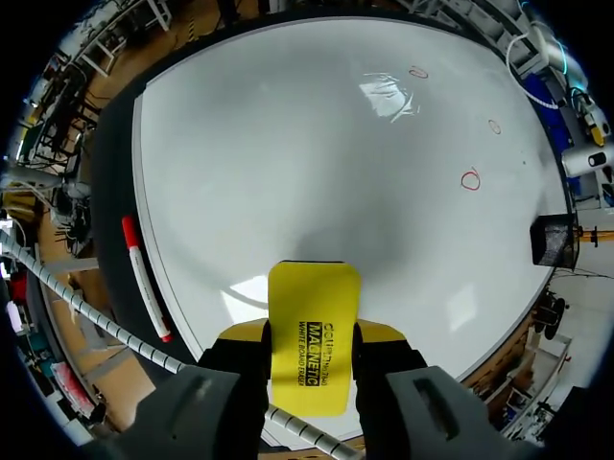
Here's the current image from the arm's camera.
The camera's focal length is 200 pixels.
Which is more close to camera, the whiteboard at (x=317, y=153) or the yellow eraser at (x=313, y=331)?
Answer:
the yellow eraser
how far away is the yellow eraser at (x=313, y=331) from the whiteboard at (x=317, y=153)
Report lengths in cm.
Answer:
roughly 14.3 centimeters
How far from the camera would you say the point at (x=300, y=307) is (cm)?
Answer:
roughly 9.6 centimeters
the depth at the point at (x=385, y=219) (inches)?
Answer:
roughly 6.8 inches
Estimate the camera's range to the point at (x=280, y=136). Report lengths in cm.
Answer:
roughly 16.9 centimeters
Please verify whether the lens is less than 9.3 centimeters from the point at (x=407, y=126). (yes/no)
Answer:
no
